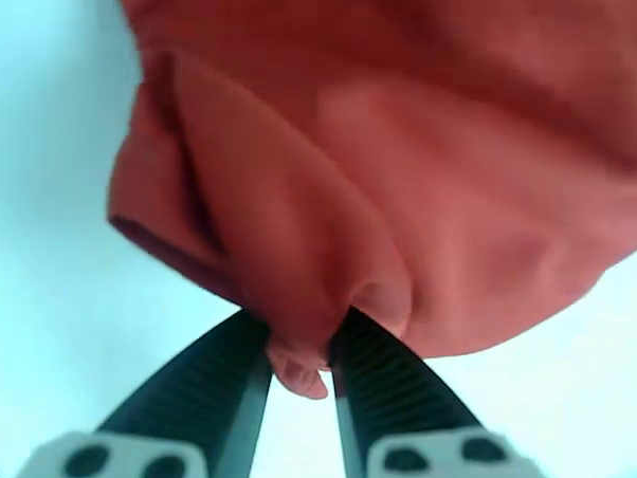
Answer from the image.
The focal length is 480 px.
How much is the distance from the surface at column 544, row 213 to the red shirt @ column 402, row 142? 51 millimeters
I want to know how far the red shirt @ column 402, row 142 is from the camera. 135 millimeters
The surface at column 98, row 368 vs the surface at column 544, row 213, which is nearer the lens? The surface at column 544, row 213
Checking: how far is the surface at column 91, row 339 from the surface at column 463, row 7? 164 millimeters
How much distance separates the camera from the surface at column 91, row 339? 176 millimeters
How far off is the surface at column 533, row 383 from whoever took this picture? 182 millimeters
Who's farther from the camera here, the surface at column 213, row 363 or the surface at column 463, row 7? The surface at column 463, row 7
